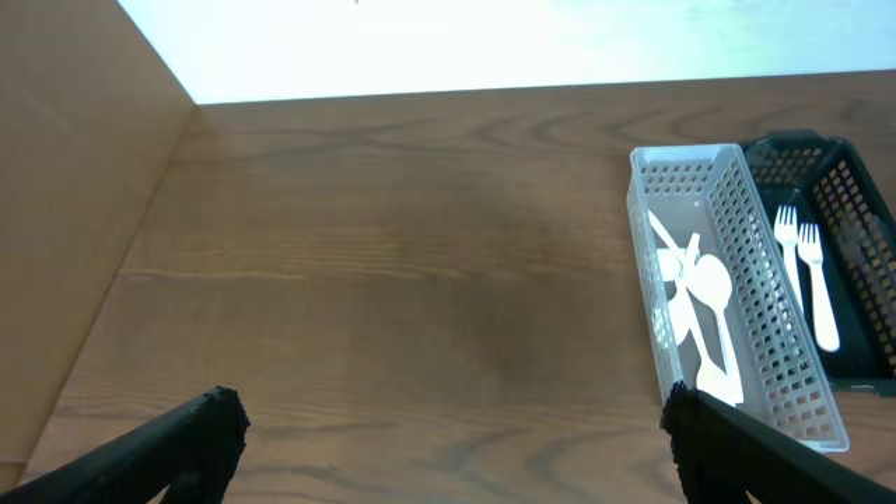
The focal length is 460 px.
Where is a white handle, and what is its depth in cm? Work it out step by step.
Pixel: (822, 312)
Edge pixels: (812, 265), (829, 350)
Size in the image = sqrt((829 - 812)^2 + (350 - 265)^2) = 87 px
Actual size ≈ 10.1 cm
Depth = focal length * actual size / size in the image = 460 * 10.1 / 87 = 53.4 cm
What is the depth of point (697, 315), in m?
0.52
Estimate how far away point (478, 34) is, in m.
0.67
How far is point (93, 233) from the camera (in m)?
0.61
